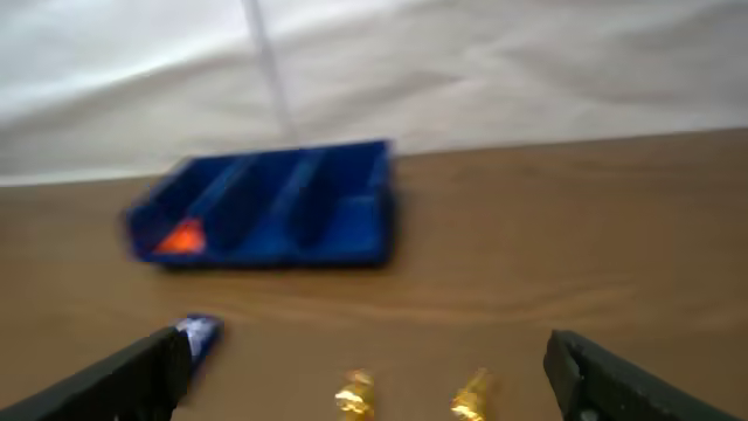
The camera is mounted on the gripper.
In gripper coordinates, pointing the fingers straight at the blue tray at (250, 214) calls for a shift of 15.9 cm left and 15.4 cm down.
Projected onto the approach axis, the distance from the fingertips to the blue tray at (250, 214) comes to 34.6 cm.
